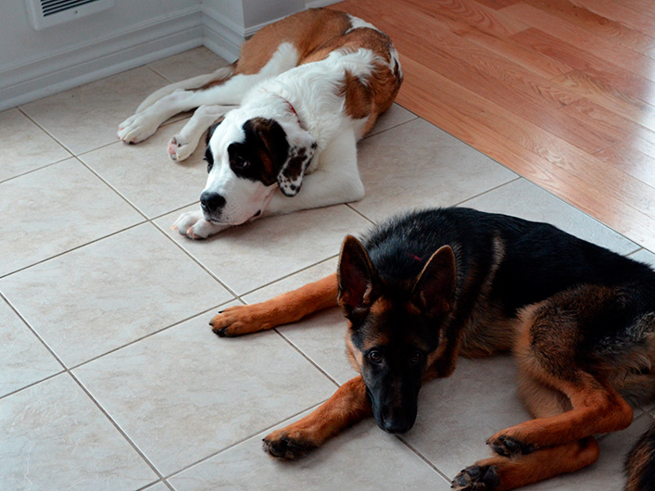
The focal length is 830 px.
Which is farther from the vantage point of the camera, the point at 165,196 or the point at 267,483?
the point at 165,196

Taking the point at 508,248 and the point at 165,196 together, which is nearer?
the point at 508,248

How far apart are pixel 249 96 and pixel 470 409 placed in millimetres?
1604

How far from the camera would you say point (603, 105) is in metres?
3.78

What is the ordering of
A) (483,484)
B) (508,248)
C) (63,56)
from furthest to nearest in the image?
(63,56)
(508,248)
(483,484)

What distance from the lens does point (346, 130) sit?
3.30m

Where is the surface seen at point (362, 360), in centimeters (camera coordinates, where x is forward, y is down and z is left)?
(218, 30, -9)

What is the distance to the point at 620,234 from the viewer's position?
2.99m

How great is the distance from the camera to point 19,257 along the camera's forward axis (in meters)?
2.90

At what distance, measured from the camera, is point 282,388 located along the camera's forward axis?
7.81ft

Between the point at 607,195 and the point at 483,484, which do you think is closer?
the point at 483,484

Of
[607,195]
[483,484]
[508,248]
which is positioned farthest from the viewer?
[607,195]

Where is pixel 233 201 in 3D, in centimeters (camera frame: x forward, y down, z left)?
(293, -16, 33)

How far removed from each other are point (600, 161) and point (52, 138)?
7.55ft

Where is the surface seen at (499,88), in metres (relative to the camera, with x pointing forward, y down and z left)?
(3.91, -0.74, -0.81)

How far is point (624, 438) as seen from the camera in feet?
7.28

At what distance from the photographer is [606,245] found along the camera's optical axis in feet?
9.60

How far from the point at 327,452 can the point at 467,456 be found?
367mm

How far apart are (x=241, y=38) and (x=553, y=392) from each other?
2522 millimetres

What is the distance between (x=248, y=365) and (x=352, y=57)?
5.07 ft

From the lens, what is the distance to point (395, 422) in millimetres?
2103

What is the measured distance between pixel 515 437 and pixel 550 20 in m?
3.03

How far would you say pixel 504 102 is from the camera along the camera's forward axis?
3813 mm
